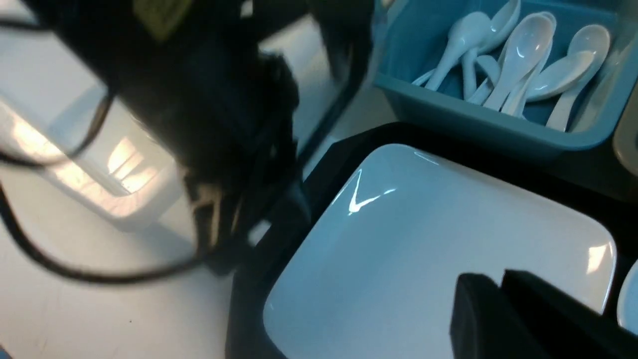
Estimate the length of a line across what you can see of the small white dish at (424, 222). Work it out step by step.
Physical size ~ 27.2 cm
Edge pixels: (297, 251), (615, 251)
Size in pixels = 615 - 297 = 318 px
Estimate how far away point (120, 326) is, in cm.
44.3
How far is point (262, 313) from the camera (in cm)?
41.1
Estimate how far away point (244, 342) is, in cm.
40.3
